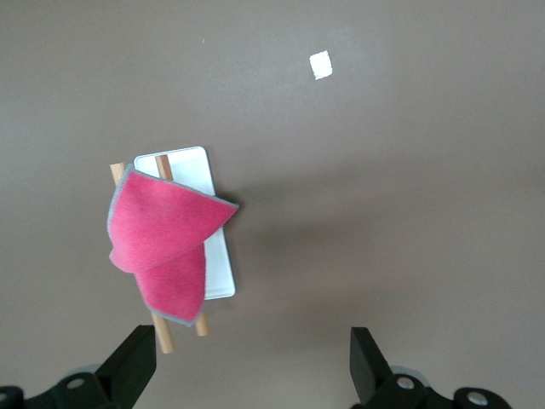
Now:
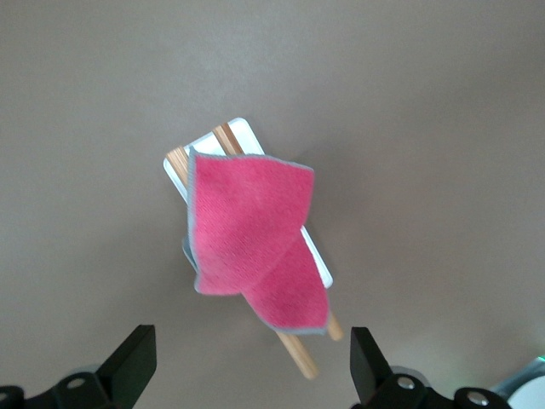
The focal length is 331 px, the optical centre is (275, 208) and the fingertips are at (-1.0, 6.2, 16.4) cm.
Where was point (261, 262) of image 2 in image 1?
[149, 259]
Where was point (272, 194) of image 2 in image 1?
[178, 215]
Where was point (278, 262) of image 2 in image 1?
[164, 263]
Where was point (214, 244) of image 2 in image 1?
[120, 234]
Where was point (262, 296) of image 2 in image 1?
[145, 282]
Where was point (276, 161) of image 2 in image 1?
[195, 192]
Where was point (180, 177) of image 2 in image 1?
[115, 182]
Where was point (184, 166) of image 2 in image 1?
[119, 176]
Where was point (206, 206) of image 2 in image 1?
[123, 208]
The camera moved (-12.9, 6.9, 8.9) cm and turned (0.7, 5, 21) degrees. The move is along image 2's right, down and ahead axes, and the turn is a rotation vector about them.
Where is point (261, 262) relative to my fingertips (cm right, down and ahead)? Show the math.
In image 1: (149, 259)
Lens distortion: small
Corrected for the turn = (149, 259) rotated by (-0.7, -5, -21) degrees = (144, 314)
Parallax in x = 144 − 261 = -117 px
Pixels from centre = 144 − 275 = -131 px
Depth = (focal length × move right − pixels from centre × move ahead) / parallax = (331 × (-12.9) − (-131) × 8.9) / (-117) = (-4269.9 − (-1165.9)) / (-117) = -3104 / (-117) = 26.5 cm
Right of the camera = (x − centre x) × depth / focal length = (261 − 275) × 26.5 / 331 = -1.1 cm
Down from the camera = (y − centre y) × depth / focal length = (262 − 208) × 26.5 / 331 = 4.3 cm
From the fingertips = (right, down, depth) − fingertips = (-1.1, 4.3, 26.5) − (-1.0, 6.2, 16.4) = (-0.1, -1.9, 10.1) cm
Between the fingers? no
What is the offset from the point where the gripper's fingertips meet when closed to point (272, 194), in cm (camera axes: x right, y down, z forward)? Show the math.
In image 1: (178, 215)
Lens distortion: small
Corrected for the turn = (178, 215) rotated by (-0.7, -5, -21) degrees = (156, 260)
Parallax in x = 156 − 272 = -116 px
Pixels from centre = 156 − 275 = -119 px
Depth = (focal length × move right − pixels from centre × move ahead) / parallax = (331 × (-12.9) − (-119) × 8.9) / (-116) = (-4269.9 − (-1059.1)) / (-116) = -3210.8 / (-116) = 27.7 cm
Right of the camera = (x − centre x) × depth / focal length = (272 − 275) × 27.7 / 331 = -0.3 cm
Down from the camera = (y − centre y) × depth / focal length = (194 − 208) × 27.7 / 331 = -1.2 cm
From the fingertips = (right, down, depth) − fingertips = (-0.3, -1.2, 27.7) − (-1.0, 6.2, 16.4) = (0.7, -7.4, 11.3) cm
Between the fingers? no
